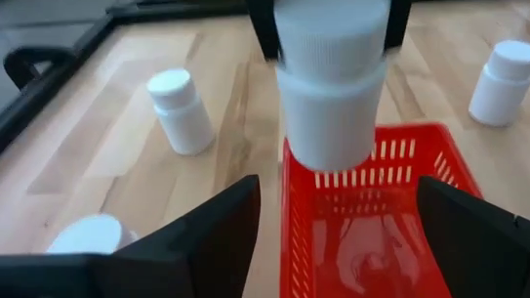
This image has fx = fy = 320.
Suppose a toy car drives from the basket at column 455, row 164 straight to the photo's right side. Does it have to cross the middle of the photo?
no

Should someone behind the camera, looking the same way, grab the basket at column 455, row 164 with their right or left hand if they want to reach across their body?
left

